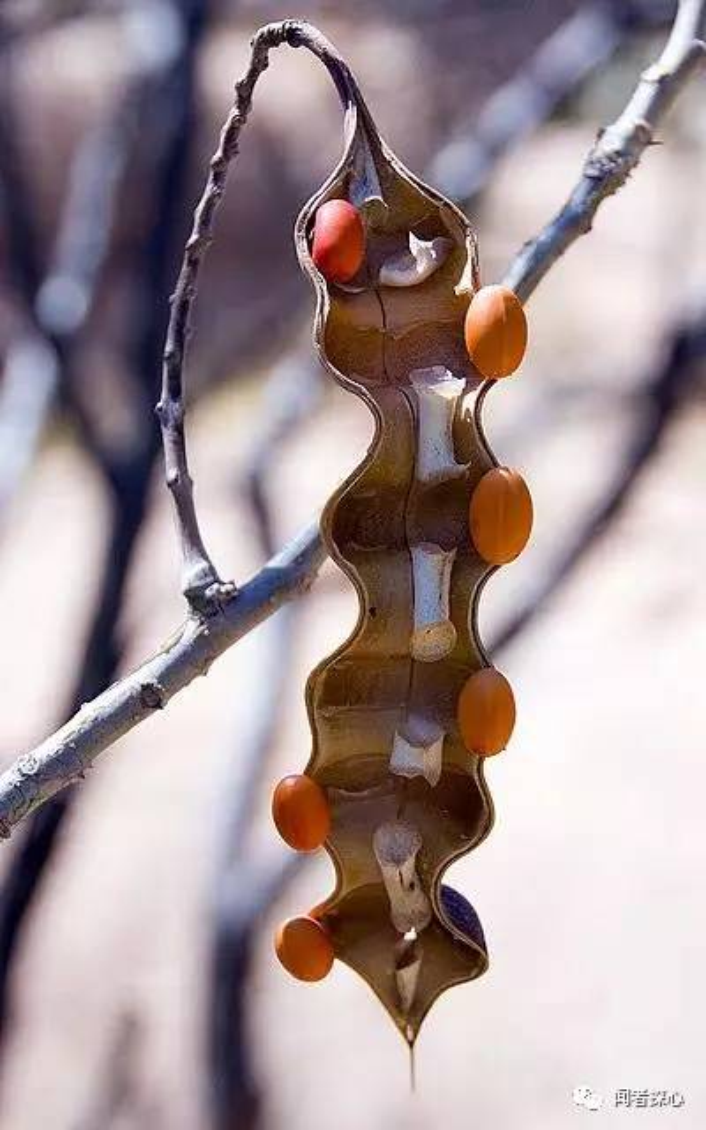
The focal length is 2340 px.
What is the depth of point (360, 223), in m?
0.321
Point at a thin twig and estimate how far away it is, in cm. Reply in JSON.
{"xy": [184, 301], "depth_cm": 34.8}
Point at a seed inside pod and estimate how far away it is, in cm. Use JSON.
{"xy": [500, 516], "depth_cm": 31.4}
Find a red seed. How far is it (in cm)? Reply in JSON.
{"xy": [496, 331], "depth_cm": 31.4}
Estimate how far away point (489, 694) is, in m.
0.321
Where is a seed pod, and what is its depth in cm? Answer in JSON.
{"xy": [401, 572], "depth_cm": 32.5}
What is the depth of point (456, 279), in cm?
32.6
